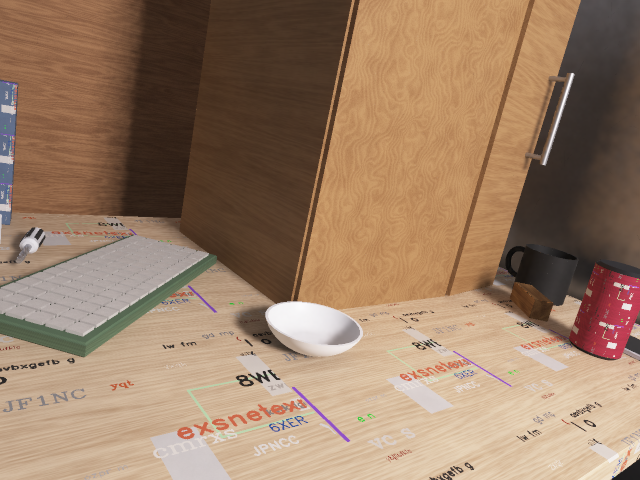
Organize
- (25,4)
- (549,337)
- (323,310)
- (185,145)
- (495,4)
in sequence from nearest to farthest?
(323,310), (495,4), (549,337), (25,4), (185,145)

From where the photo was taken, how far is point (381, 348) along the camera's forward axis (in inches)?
21.52

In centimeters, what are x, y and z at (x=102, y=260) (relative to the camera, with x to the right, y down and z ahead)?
(-25.7, 2.4, 58.2)

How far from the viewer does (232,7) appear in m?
0.685

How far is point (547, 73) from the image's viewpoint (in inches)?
30.30

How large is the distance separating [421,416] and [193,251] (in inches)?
15.32

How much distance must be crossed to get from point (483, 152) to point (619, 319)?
0.285 m

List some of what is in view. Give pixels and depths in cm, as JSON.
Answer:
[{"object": "block", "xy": [531, 301], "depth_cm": 75.9}, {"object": "can", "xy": [607, 310], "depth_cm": 63.8}]

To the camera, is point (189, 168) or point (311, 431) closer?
point (311, 431)

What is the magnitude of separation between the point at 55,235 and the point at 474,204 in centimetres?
60.1

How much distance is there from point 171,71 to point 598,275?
2.845 feet

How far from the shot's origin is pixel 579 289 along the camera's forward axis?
0.938 meters

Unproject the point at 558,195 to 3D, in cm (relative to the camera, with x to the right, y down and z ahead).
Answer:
(46.9, -8.7, 97.0)

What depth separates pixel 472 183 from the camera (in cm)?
72.5

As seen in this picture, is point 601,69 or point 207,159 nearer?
point 207,159

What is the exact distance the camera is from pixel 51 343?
1.352 ft

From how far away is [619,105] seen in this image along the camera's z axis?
886 millimetres

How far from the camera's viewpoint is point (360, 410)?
0.421 metres
